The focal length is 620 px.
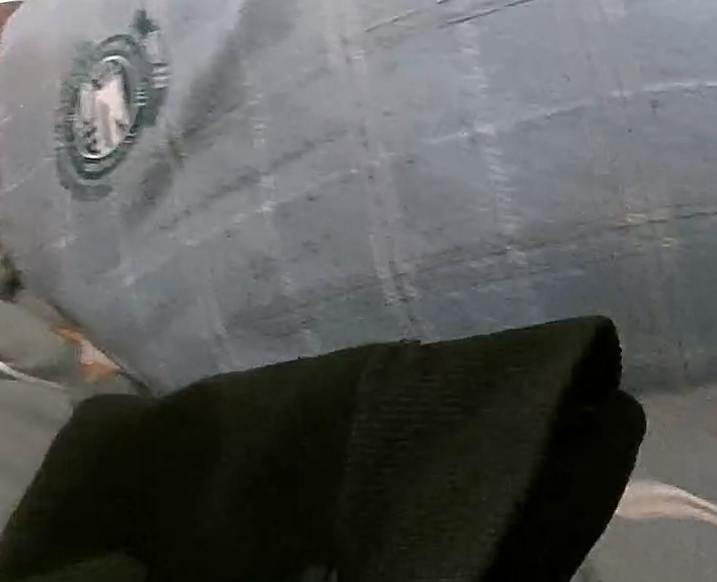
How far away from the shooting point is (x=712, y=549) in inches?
8.22

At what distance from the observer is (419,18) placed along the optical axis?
1.181 feet

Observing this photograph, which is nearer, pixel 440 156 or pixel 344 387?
pixel 344 387

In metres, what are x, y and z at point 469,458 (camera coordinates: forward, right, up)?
(0.110, 0.020, -0.030)

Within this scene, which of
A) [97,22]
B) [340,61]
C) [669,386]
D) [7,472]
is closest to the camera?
[669,386]

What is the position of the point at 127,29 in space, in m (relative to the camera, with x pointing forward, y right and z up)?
(0.475, -0.198, 0.229)

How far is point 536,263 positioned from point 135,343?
34.9 centimetres

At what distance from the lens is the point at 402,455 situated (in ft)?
0.398

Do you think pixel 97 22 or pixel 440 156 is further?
pixel 97 22

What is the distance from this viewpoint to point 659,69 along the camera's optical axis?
29.9 cm

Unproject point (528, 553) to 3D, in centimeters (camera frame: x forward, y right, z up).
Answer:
(9.8, 2.9, -4.5)

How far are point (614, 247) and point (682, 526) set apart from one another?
0.533ft

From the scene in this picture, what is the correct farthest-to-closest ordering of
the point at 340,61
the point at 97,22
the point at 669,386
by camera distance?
the point at 97,22 > the point at 340,61 > the point at 669,386

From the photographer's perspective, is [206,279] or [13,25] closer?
[206,279]

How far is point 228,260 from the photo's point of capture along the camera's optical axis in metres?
0.457

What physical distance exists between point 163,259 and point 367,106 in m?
0.210

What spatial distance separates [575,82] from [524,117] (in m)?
0.037

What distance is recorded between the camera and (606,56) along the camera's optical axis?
1.023 feet

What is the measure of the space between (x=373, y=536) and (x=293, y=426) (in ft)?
0.171

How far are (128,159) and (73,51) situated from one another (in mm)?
142

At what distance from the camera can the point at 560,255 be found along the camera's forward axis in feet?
1.133

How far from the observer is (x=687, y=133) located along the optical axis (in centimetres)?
29.8

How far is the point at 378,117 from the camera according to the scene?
0.383 m
